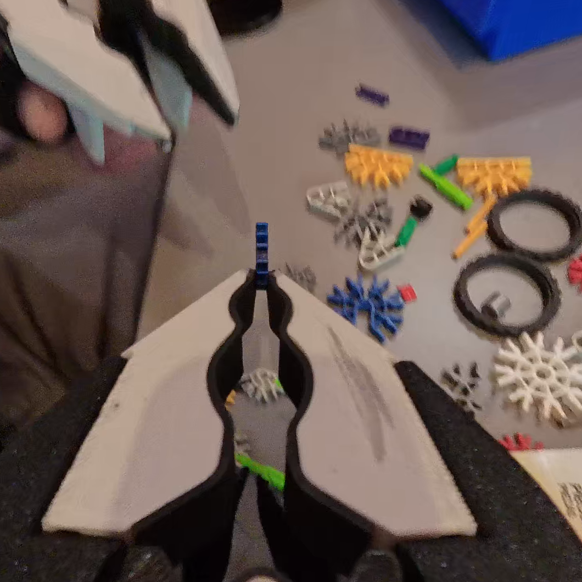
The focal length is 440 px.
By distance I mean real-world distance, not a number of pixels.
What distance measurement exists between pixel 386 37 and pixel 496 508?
340 millimetres

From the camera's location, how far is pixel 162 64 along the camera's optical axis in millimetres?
187

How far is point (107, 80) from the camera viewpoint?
0.14 metres

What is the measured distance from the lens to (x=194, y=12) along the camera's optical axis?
0.540 ft

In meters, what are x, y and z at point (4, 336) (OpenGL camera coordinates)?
(-0.229, -0.037, -0.334)

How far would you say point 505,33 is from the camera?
285 millimetres

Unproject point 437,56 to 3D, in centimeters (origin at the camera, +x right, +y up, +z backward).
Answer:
(9.5, 15.5, -31.5)

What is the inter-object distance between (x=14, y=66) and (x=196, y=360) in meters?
0.15

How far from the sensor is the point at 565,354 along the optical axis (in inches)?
7.73

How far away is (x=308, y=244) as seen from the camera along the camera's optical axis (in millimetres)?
246

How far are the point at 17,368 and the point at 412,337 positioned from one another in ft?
0.96

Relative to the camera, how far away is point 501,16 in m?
0.27

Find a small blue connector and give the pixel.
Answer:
(262, 251)

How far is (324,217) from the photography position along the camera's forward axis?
10.01 inches
